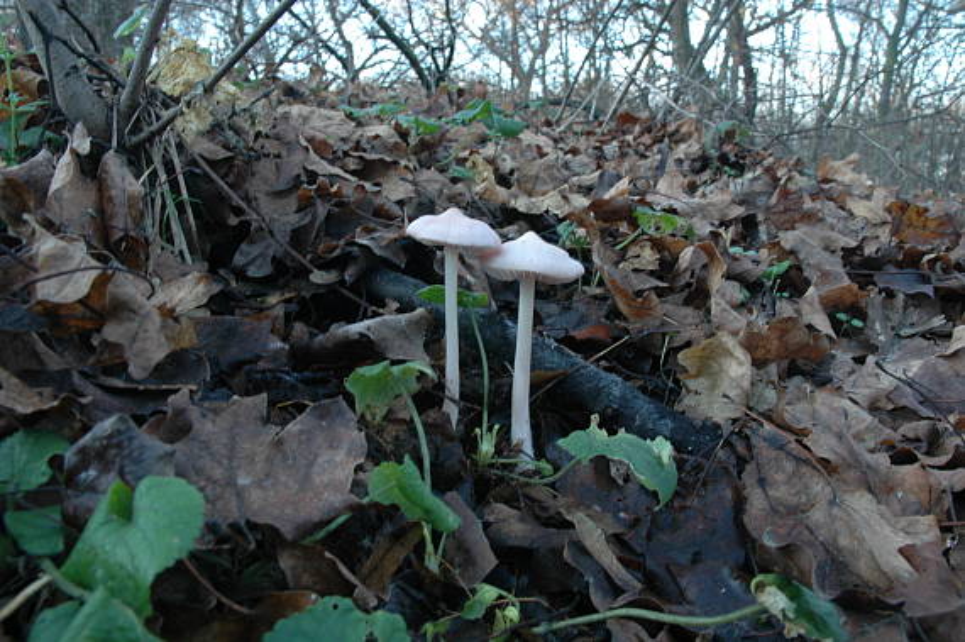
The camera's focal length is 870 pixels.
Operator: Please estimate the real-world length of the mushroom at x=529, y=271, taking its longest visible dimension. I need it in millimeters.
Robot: Roughly 96mm.
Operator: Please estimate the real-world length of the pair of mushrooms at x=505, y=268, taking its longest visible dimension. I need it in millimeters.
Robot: Roughly 103mm.
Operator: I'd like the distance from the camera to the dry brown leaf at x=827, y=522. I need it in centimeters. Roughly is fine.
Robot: Around 35cm.
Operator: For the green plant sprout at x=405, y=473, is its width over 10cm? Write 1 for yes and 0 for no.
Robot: 0
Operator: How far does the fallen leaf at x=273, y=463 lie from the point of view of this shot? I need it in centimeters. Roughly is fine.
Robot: I'd estimate 31cm.
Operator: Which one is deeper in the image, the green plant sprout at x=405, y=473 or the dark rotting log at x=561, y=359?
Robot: Farther: the dark rotting log
